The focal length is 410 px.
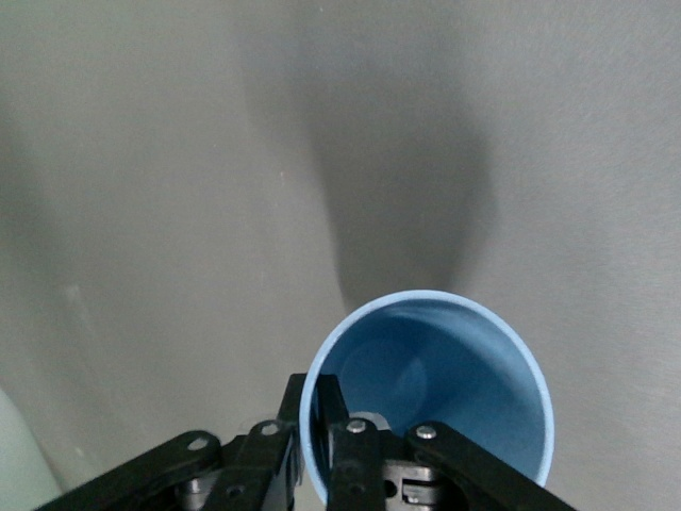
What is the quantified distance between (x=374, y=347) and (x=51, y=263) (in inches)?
14.32

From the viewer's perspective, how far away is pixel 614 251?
7.35 inches

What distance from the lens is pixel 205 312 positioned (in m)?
0.330

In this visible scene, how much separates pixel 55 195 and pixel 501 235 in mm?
383

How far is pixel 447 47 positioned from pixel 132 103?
22.4cm

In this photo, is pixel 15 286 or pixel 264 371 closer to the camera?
pixel 264 371

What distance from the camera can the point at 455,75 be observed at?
19.3cm

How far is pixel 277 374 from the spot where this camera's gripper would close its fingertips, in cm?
15.7

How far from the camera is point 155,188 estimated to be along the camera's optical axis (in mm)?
310

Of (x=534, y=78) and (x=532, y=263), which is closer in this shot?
(x=534, y=78)

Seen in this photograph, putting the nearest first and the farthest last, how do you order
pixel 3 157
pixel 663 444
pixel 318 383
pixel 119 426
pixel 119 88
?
pixel 318 383
pixel 663 444
pixel 119 88
pixel 3 157
pixel 119 426

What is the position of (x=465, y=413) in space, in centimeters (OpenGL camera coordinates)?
(5.4, -6.8, -18.1)

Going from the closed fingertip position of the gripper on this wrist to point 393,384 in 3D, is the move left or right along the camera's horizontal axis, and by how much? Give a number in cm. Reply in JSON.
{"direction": "right", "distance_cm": 3.8}

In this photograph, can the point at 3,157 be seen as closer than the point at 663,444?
No

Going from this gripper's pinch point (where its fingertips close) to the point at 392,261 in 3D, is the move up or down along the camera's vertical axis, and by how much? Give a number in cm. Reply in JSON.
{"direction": "up", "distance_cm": 6.2}

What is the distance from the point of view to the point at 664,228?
6.90 inches

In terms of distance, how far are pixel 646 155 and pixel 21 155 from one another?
47.3 cm

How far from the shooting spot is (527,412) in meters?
0.147

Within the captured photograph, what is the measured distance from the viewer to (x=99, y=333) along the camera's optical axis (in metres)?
0.415

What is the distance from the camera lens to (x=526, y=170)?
19.2cm

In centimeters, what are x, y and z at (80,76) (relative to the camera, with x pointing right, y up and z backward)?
(-19.8, 13.9, -30.8)

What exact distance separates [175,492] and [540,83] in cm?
20.3

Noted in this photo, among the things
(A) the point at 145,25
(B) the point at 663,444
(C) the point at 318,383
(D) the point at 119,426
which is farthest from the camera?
(D) the point at 119,426

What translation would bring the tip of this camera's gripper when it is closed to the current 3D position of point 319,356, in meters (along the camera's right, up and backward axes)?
(0.002, 0.030, 0.024)

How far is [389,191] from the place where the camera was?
227mm

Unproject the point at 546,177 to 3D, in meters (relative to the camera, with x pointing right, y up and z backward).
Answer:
(0.094, 0.038, -0.190)

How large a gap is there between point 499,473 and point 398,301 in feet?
0.211
